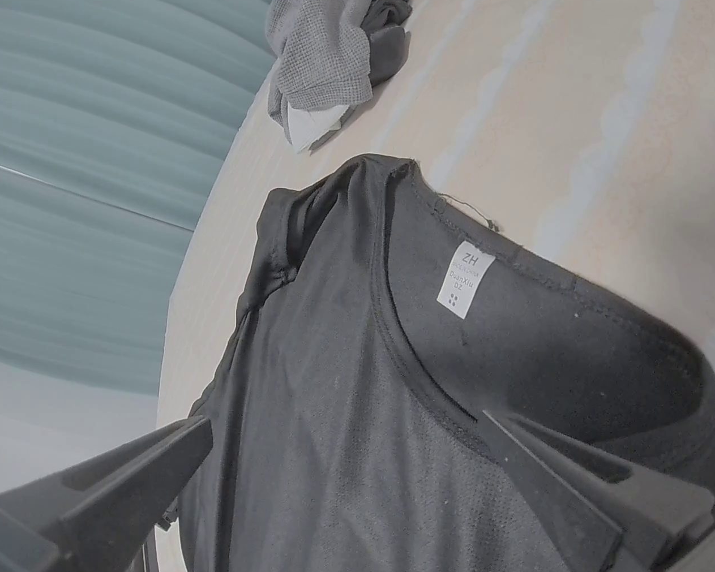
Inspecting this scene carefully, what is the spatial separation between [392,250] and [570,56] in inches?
5.64

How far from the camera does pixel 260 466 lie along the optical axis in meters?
0.222

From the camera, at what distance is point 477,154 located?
5.47 inches

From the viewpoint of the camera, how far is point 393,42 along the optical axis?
0.209 m

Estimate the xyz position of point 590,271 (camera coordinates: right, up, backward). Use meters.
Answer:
(0.084, 0.004, -0.090)

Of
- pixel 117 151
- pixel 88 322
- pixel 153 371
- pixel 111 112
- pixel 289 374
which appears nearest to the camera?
pixel 289 374

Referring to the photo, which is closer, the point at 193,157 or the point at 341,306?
the point at 341,306

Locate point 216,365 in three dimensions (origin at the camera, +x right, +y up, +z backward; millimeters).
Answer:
(-200, -116, -385)

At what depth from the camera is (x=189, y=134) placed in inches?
45.78

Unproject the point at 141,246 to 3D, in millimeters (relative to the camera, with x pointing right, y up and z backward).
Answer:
(-1198, 209, -1376)

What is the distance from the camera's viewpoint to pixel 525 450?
0.068 metres

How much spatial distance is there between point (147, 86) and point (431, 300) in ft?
5.055

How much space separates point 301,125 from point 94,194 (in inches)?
60.73

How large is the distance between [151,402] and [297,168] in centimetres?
265.3

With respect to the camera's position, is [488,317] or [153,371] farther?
[153,371]

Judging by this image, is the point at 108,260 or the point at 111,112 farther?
the point at 108,260

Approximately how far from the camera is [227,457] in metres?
0.264

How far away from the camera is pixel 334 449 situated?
0.525 ft

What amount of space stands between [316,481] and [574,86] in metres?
0.256

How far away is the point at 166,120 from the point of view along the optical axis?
1.073 m

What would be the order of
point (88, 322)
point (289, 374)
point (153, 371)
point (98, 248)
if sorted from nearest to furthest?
point (289, 374), point (98, 248), point (88, 322), point (153, 371)

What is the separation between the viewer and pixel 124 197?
1186mm

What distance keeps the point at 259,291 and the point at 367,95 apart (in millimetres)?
200
